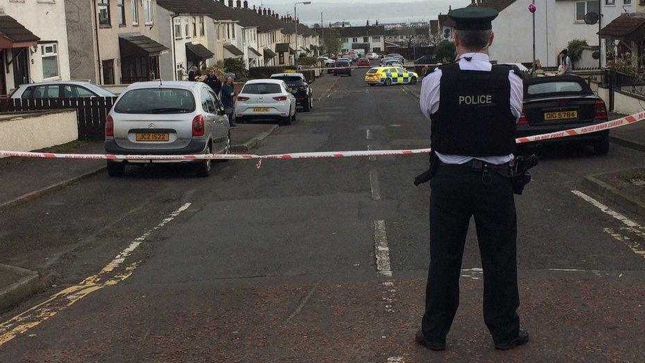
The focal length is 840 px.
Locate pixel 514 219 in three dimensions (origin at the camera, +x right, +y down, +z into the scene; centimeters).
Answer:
(112, 22, 492)

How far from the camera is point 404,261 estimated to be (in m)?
7.54

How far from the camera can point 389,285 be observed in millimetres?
6679

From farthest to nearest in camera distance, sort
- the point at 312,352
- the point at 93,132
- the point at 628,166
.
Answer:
the point at 93,132 > the point at 628,166 > the point at 312,352

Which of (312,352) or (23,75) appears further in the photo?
(23,75)

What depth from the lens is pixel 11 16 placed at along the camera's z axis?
2815cm

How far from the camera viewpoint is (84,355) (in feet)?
17.3

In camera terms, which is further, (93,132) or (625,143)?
(93,132)

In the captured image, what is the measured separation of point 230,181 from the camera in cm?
1370

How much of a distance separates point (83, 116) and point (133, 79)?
75.0 feet

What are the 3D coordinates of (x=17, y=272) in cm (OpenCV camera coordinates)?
(-265, 79, 729)

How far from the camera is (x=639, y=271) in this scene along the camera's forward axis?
22.8ft

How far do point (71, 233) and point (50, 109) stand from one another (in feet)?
35.3

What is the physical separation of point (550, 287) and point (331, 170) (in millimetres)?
8293

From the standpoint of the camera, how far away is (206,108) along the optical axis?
48.1 feet

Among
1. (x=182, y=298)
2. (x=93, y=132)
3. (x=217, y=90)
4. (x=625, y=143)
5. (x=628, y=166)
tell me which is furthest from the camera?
(x=217, y=90)

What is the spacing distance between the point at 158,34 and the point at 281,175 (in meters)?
41.2

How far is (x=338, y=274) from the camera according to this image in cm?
713

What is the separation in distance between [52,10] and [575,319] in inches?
1157

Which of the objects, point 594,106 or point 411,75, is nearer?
point 594,106

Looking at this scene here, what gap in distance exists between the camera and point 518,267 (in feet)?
23.7

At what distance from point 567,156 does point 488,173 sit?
37.5 feet

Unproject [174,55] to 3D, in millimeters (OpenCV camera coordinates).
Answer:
(-9422, -7994, 53216)
